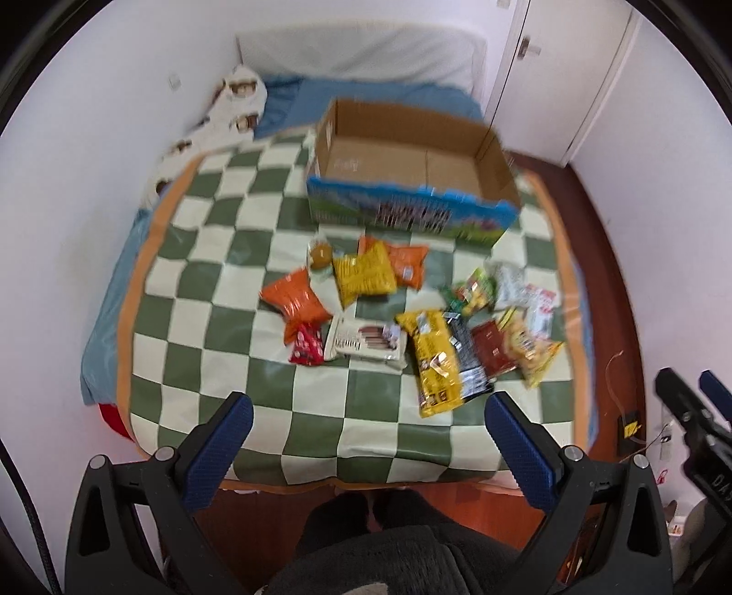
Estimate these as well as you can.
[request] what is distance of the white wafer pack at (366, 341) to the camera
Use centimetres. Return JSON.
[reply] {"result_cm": 40.3}
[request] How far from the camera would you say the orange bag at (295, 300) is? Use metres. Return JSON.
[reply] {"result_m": 0.398}
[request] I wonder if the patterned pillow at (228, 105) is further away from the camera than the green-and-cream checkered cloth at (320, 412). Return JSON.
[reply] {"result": true}
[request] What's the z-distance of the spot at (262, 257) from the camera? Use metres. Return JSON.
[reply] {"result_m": 0.425}
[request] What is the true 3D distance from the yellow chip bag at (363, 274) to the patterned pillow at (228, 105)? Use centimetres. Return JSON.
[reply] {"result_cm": 134.2}
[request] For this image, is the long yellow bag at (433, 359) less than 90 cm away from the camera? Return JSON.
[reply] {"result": true}
